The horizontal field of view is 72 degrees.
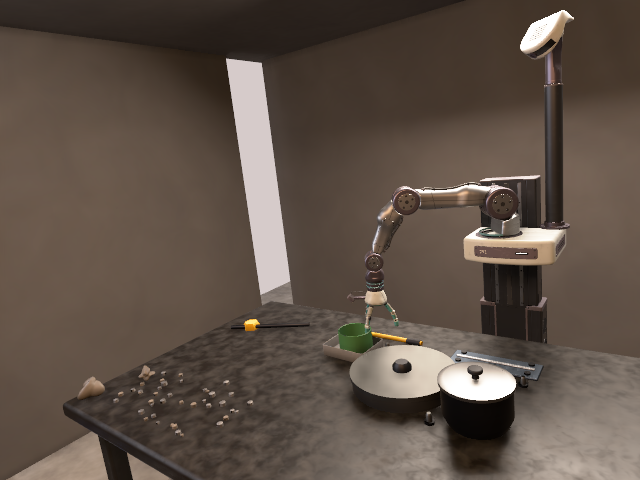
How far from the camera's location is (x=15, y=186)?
2.356 metres

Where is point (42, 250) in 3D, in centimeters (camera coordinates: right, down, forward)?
(-156.0, 5.9, 247.0)

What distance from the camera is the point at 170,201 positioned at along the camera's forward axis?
3.118 metres

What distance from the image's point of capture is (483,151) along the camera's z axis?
9.500 feet

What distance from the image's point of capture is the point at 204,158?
3.343 meters

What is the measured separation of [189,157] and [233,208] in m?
0.560

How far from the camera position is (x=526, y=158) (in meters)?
2.752

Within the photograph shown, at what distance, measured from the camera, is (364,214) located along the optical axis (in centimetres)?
355.2

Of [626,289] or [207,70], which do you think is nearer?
[626,289]

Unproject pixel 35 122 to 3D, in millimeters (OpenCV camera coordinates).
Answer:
(-1569, -648, 2423)

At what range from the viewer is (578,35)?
2454 millimetres

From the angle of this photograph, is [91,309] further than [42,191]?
Yes

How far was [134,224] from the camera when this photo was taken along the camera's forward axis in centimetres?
290.6

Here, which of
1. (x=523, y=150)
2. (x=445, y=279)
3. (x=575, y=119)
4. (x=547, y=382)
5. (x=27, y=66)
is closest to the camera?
(x=547, y=382)

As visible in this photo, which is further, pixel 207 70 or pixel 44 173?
pixel 207 70

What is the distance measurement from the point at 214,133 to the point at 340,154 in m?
1.005

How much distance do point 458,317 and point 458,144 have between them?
1261 mm

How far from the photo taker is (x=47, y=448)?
2.522m

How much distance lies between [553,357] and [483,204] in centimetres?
51.3

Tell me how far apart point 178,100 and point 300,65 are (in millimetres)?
1054

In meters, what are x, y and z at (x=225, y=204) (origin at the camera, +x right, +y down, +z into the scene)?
(-0.757, -0.285, 3.522)

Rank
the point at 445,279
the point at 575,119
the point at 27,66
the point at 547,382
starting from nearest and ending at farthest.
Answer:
the point at 547,382 < the point at 27,66 < the point at 575,119 < the point at 445,279

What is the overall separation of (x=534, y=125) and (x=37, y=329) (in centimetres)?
314.1
